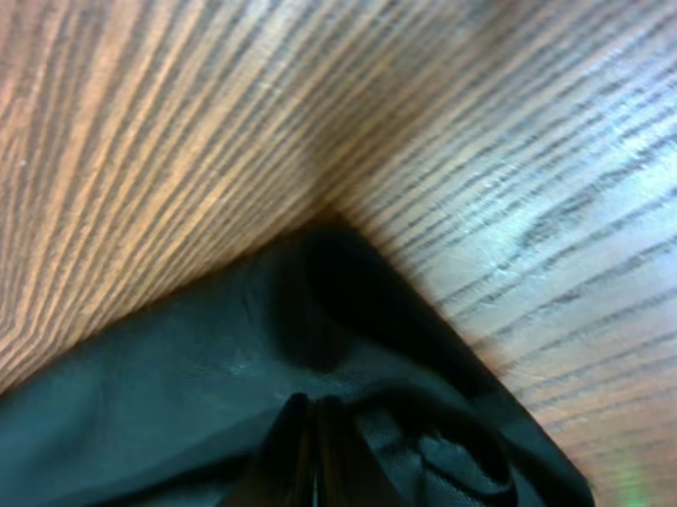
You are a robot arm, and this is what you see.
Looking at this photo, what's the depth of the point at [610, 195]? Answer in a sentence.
From the lens, the point at [610, 195] is about 8.6 cm away.

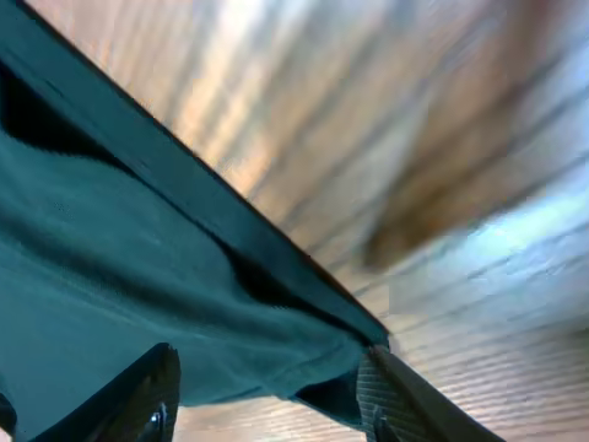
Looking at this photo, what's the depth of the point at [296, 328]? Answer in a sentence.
From the lens, the point at [296, 328] is about 13.0 cm away.

